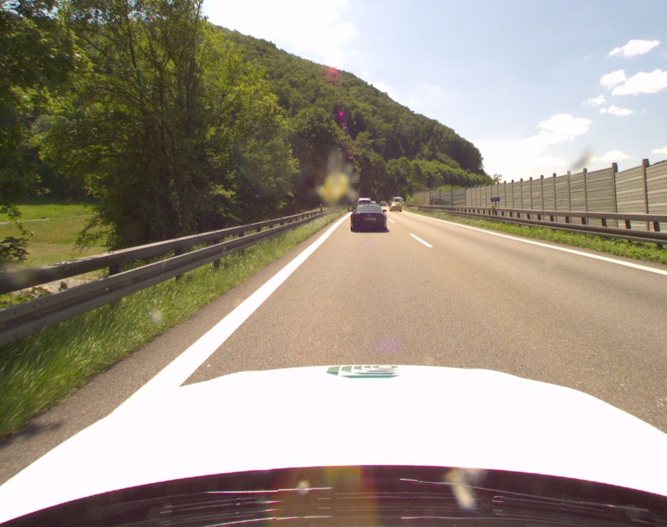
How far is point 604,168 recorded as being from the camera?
2145 cm

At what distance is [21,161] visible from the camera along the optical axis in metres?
6.08

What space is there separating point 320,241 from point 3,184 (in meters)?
12.6

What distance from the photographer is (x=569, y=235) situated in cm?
1558

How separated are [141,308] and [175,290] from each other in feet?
5.13

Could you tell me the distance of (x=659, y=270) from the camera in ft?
30.0

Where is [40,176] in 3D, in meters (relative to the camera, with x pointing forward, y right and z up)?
(6.49, -4.23, 1.27)

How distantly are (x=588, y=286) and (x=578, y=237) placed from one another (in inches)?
322

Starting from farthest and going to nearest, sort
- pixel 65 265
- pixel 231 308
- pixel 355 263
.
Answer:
pixel 355 263
pixel 231 308
pixel 65 265

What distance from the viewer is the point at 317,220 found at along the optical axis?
25.5 meters

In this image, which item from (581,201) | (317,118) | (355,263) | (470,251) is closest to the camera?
(355,263)

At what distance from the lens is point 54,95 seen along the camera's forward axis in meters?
6.42

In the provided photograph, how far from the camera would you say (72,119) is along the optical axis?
8.18 meters

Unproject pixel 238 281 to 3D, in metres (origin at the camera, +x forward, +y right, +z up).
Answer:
(8.70, -1.80, -0.31)

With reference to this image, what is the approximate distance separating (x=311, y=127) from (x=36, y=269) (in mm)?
66114

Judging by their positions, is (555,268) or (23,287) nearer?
(23,287)

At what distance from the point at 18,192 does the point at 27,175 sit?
1.38 feet

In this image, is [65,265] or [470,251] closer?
[65,265]

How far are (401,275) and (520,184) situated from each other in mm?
28678

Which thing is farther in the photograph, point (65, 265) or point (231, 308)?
point (231, 308)

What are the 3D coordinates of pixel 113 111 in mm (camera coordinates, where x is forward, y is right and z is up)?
(18751, -9463, 6484)

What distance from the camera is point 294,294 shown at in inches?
298

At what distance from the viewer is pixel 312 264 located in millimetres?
11190
